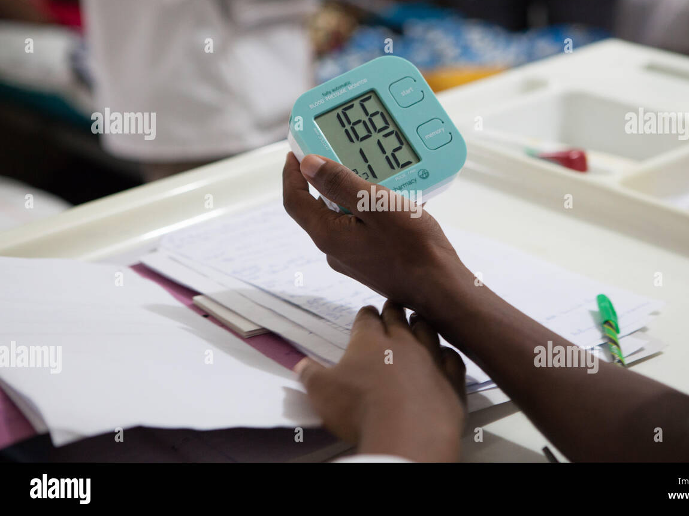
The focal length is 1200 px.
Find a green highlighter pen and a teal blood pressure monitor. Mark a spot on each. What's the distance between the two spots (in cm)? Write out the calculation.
Green highlighter pen: pixel (610, 327), depth ≈ 93.2 cm
Teal blood pressure monitor: pixel (381, 127), depth ≈ 94.1 cm
Gap in the image plane ≈ 23.7 cm
Depth gap = 94.1 − 93.2 = 0.9 cm
Total distance = √(gap in the image plane² + depth gap²) = √(23.7² + 0.9²) = 23.7 cm
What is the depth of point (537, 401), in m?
0.835
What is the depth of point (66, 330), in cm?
87.5
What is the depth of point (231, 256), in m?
1.028
